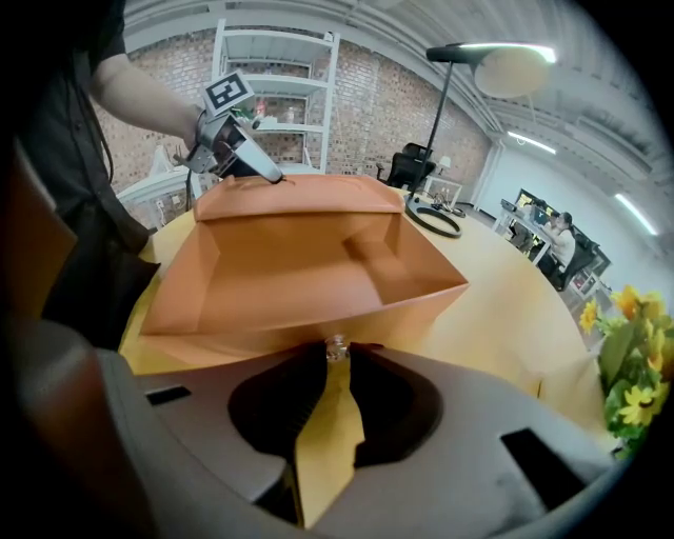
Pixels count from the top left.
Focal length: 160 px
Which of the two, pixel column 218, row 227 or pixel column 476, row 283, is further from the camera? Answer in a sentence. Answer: Ranking pixel column 218, row 227 and pixel column 476, row 283 by depth, the farther comes out as pixel column 476, row 283.
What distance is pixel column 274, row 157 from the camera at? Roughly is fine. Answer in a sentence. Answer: The camera is separated from pixel column 274, row 157 by 164 cm.
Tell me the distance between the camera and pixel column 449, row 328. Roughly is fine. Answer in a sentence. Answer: As far as I can tell, pixel column 449, row 328 is 15 cm from the camera.
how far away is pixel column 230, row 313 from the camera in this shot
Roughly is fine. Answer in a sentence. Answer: Looking through the camera, pixel column 230, row 313 is about 13 cm away.
